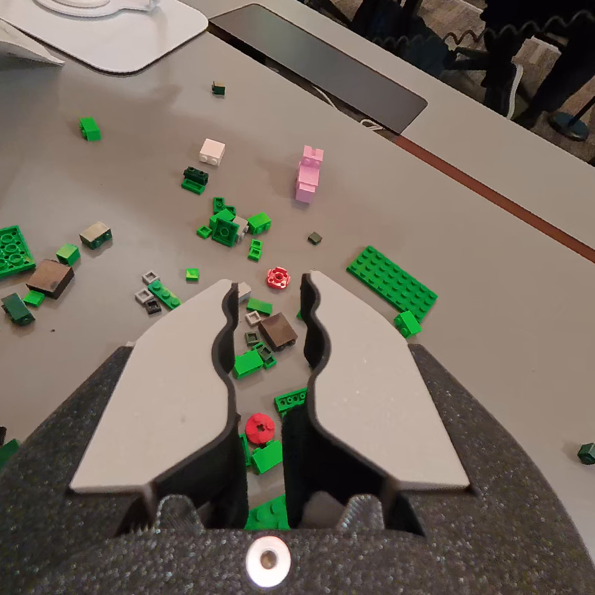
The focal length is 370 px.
What's the camera's distance to pixel (515, 146)? A rough figure will do. -> 44 centimetres.
How far apart, point to point, are pixel (176, 231) and pixel (210, 300)? A rough figure will do. -> 16 centimetres.
What's the camera's distance to pixel (131, 441)? A rough figure will do. -> 7 centimetres.
How far does the camera sit from pixel (22, 192)? A rough figure will do. -> 23 centimetres.
